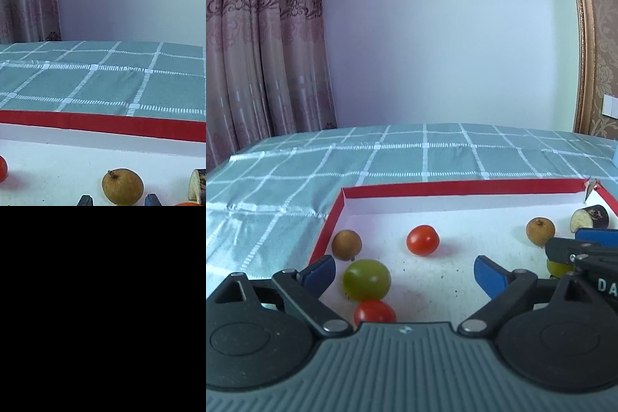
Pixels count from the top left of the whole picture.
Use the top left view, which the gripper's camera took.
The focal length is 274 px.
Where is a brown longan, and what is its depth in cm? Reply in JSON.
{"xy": [122, 186], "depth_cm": 19.4}
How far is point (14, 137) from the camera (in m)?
0.277
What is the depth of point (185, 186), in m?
0.219
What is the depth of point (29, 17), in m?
1.165
